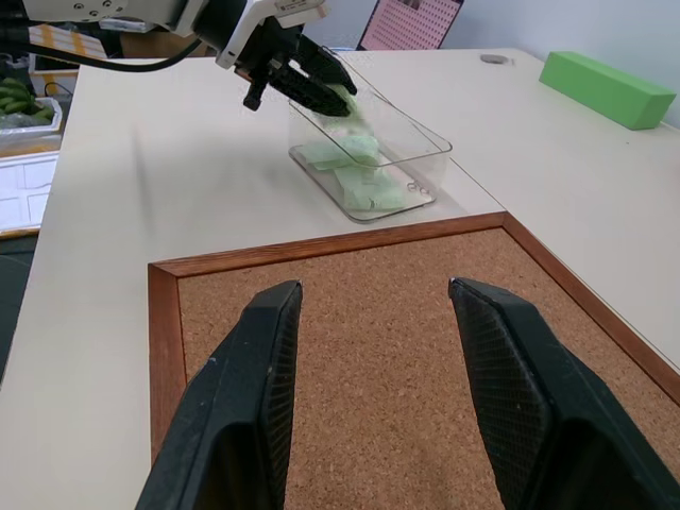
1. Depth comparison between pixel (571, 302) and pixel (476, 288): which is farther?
Pixel (571, 302).
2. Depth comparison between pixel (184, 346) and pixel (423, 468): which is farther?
Pixel (184, 346).
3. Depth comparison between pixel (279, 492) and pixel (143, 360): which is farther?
Pixel (143, 360).
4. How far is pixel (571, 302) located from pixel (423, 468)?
17.0cm.
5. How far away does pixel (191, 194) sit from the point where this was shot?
34.9cm.
